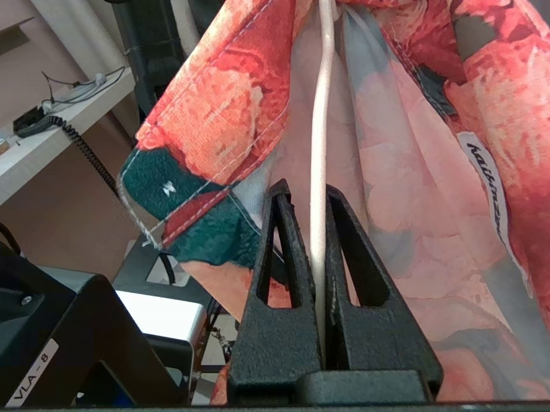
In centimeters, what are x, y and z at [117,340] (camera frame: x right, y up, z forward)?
(-11.8, -10.1, 27.6)

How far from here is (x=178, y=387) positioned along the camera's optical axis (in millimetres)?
412

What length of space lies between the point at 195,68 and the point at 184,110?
0.53 inches

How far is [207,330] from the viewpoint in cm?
48.9

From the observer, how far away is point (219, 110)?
0.12 metres

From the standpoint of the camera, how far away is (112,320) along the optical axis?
0.27m

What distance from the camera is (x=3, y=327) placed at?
192 millimetres

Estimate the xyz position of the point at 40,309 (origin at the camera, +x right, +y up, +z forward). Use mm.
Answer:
(-130, -58, 204)

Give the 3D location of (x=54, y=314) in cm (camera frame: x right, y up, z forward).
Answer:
(-12.7, -6.3, 21.2)

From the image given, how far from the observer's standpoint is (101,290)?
0.824 ft

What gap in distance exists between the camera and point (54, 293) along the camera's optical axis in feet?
0.71

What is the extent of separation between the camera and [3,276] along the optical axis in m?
0.21

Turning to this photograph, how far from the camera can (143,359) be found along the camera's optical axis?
0.32 m

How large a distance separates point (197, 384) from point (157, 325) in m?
0.09
